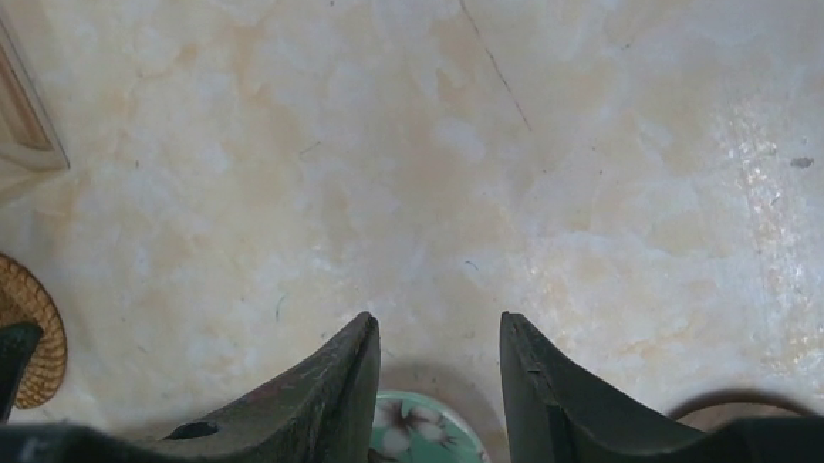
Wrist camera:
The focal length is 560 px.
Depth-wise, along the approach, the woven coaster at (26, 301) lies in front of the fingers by 0.110 m.
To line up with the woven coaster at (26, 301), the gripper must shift left.
